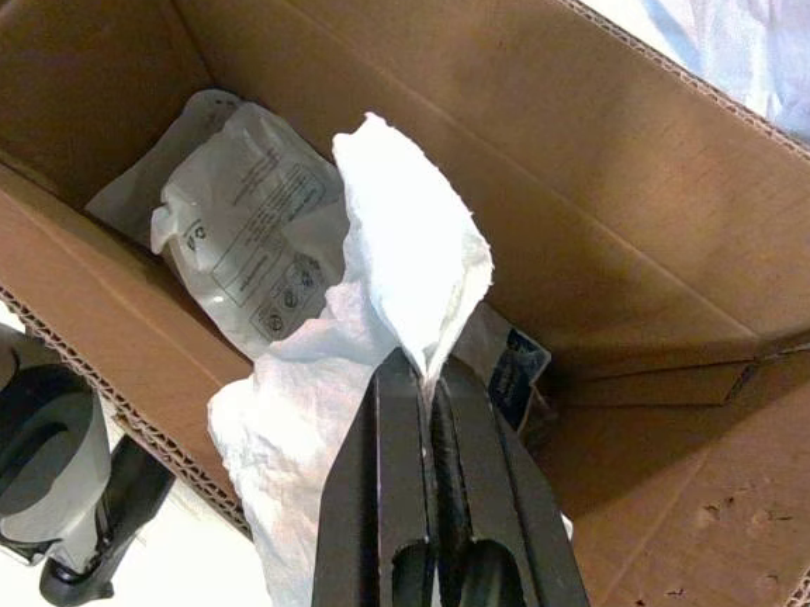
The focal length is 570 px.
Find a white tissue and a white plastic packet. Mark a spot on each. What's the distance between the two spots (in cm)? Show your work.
White tissue: pixel (419, 267), depth ≈ 9.9 cm
White plastic packet: pixel (232, 201), depth ≈ 41.3 cm
Difference across the image ≈ 12.4 cm
Depth difference = 41.3 - 9.9 = 31.4 cm
Total distance = sqrt(difference across the image^2 + depth difference^2) = sqrt(12.4^2 + 31.4^2) = 33.8 cm
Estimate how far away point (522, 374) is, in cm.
49.1
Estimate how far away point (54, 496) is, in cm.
31.9
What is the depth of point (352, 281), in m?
0.12
